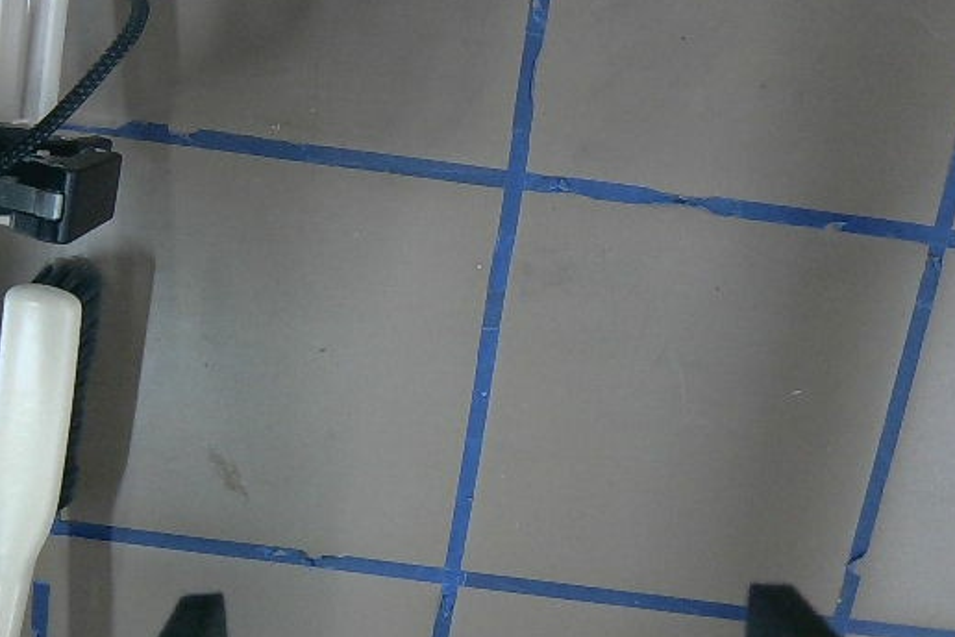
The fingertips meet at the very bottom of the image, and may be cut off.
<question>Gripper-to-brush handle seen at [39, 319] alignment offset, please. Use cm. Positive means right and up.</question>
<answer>[-20.1, 1.8]</answer>
